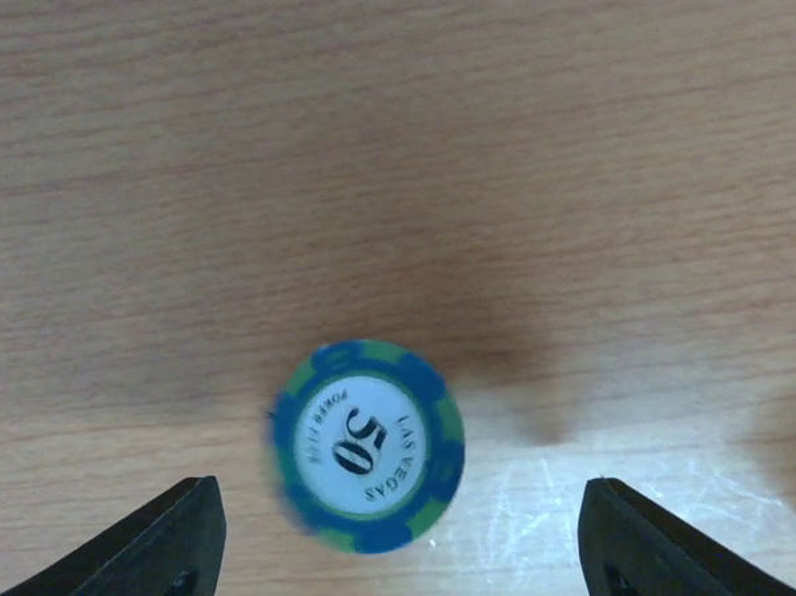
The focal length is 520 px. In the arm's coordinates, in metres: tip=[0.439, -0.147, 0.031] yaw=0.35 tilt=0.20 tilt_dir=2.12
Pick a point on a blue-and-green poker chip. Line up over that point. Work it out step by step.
Blue-and-green poker chip: at (368, 446)
Where the gripper would land: (402, 497)
Offset right in the picture: about -0.006 m
Offset up in the picture: about 0.010 m
Picture right, in the arm's axes = (cos(yaw), sin(yaw)) = (cos(0.35), sin(0.35)) = (0.939, 0.343)
Picture up, in the arm's axes = (-sin(yaw), cos(yaw)) = (-0.343, 0.939)
Move = offset right * picture right + offset up * picture up = -0.006 * (0.939, 0.343) + 0.010 * (-0.343, 0.939) = (-0.009, 0.007) m
Target = tip + move = (0.439, -0.147) + (-0.009, 0.007) = (0.430, -0.140) m
Length of the move = sqrt((-0.009)^2 + 0.007^2) = 0.011 m
Already lined up (within 0.02 m)? 0.011 < 0.02, so yes
